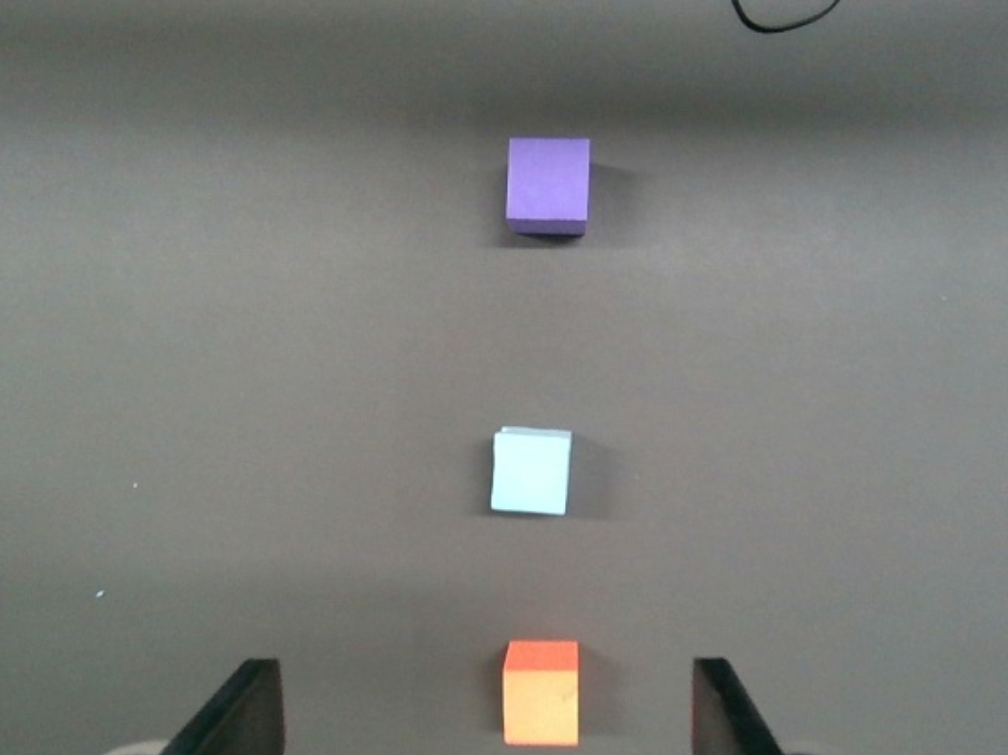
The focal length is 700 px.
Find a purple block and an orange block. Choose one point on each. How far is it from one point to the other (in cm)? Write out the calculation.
Purple block: pixel (548, 170), depth ≈ 52.8 cm
Orange block: pixel (541, 669), depth ≈ 57.6 cm
Offset in the image plane ≈ 39.3 cm
Depth offset = 57.6 - 52.8 = 4.8 cm
Straight-line distance = sqrt(offset in the image plane^2 + depth offset^2) = sqrt(39.3^2 + 4.8^2) = 39.6 cm
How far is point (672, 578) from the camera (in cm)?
61.0
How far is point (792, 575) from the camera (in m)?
0.601
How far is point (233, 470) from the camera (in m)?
0.631
